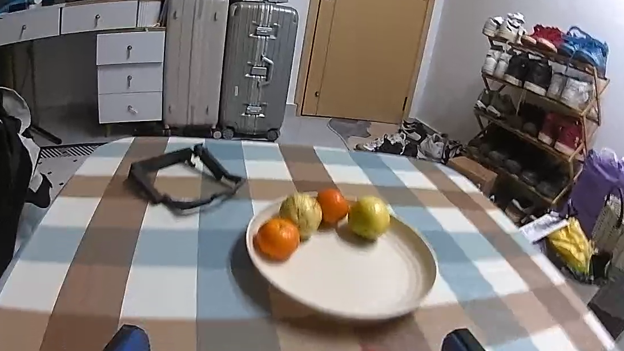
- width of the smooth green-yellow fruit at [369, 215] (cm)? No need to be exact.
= 5
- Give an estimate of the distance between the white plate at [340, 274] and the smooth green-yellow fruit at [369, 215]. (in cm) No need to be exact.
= 8
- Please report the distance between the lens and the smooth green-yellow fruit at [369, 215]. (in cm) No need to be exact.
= 39
